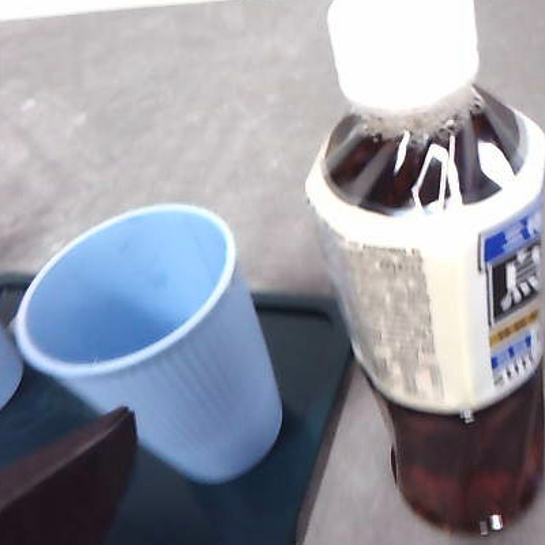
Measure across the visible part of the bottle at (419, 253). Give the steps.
True size: about 5.7 cm
Edges: (325, 253), (542, 255)
Size in pixels = sqrt((542 - 325)^2 + (255 - 253)^2) = 217 px
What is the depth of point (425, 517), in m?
0.248
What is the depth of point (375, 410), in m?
0.299
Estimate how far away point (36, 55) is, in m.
0.651
